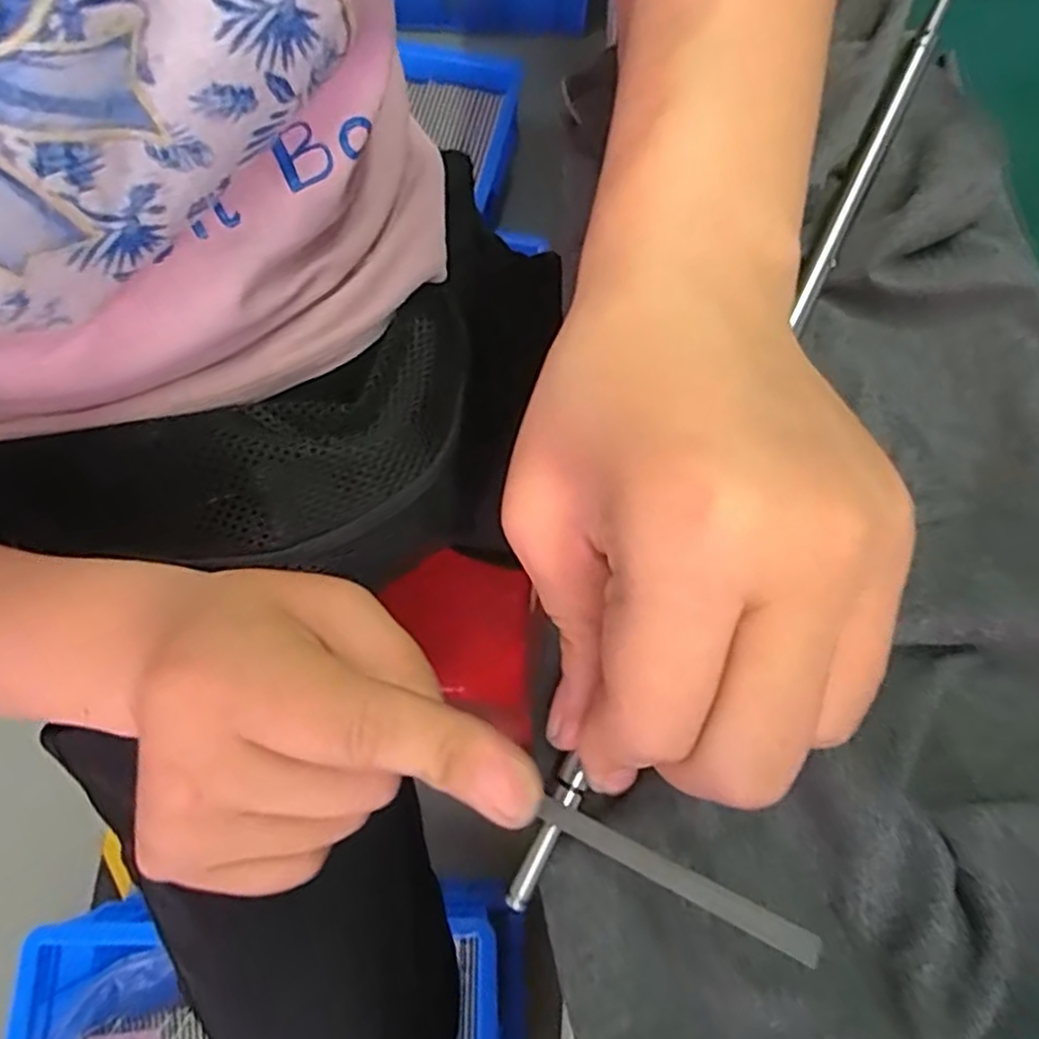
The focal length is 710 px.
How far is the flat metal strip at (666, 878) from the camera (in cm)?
13.7
